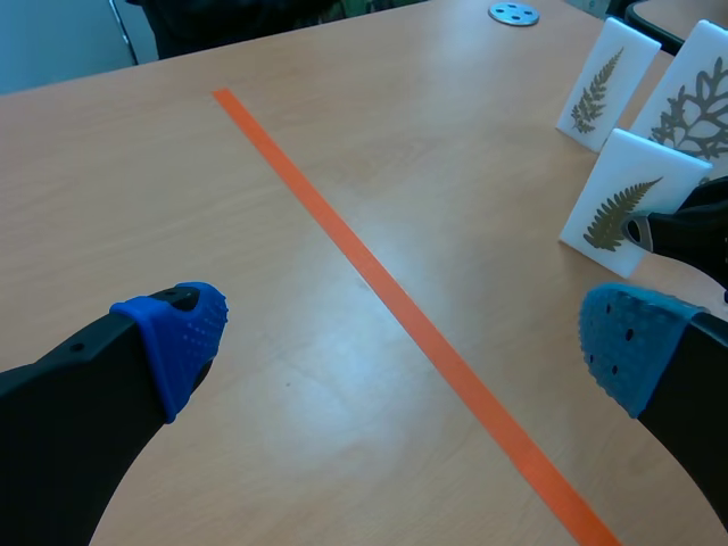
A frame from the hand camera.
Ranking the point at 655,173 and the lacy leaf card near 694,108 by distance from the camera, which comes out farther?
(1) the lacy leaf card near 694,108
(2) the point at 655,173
1
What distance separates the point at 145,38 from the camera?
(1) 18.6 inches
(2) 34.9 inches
2
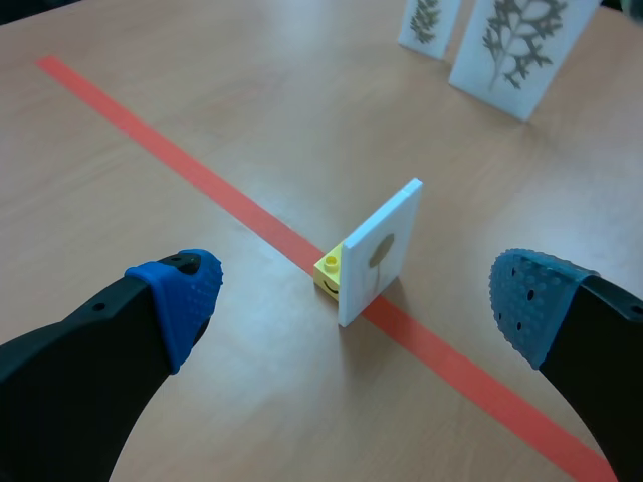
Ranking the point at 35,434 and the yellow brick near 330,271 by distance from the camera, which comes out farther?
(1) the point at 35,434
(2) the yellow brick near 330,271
2
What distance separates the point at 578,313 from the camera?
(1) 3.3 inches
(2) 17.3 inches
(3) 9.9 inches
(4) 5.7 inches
1
